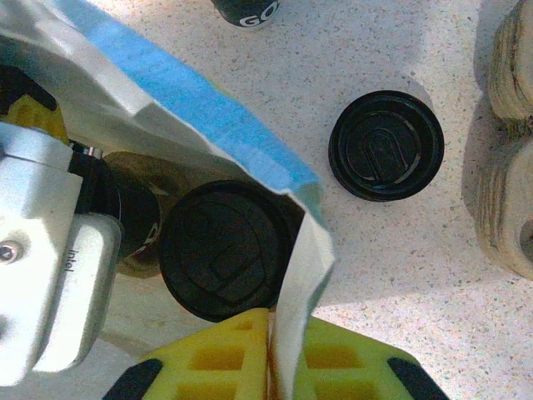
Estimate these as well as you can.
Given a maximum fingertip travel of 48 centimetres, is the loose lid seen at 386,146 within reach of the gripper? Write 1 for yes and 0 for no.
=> 1
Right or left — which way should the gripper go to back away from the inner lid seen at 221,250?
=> right
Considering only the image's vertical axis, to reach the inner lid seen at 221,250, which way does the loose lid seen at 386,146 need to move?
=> down
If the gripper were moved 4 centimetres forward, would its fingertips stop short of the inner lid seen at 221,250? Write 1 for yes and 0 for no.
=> 1
